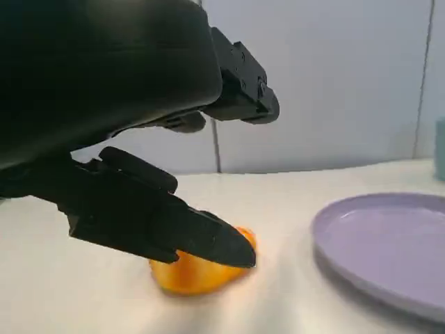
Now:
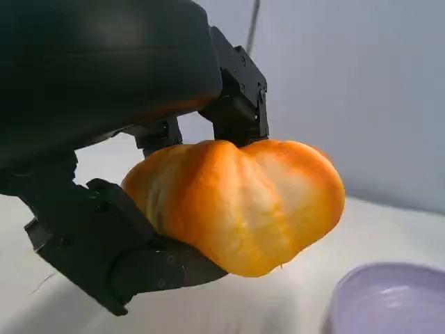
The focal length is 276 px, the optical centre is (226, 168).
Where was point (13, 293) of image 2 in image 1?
[127, 285]
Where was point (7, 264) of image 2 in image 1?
[113, 273]
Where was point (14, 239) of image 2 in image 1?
[107, 261]
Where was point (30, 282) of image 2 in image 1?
[133, 277]
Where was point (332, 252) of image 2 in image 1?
[315, 210]
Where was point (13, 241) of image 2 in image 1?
[107, 263]
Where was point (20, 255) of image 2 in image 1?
[117, 267]
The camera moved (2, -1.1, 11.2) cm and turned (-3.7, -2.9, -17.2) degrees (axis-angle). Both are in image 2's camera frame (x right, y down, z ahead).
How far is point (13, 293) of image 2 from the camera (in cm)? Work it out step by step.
In image 1: (127, 285)
Lens distortion: small
With the camera's turn undone = (127, 285) rotated by (3.7, 2.9, 17.2) degrees = (118, 232)
Parallax in x = 118 - 13 = 105 px
Pixels from centre = 118 - 226 = -108 px
Depth = (focal length * move right - pixels from centre * move ahead) / parallax = (276 * 2 - (-108) * 11.2) / 105 = (552 - (-1209.6)) / 105 = 1761.6 / 105 = 16.8 cm
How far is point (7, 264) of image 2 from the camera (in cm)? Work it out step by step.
In image 1: (113, 273)
Lens distortion: small
With the camera's turn undone = (113, 273) rotated by (3.7, 2.9, 17.2) degrees = (108, 217)
Parallax in x = 108 - 7 = 101 px
Pixels from centre = 108 - 226 = -118 px
Depth = (focal length * move right - pixels from centre * move ahead) / parallax = (276 * 2 - (-118) * 11.2) / 101 = (552 - (-1321.6)) / 101 = 1873.6 / 101 = 18.6 cm
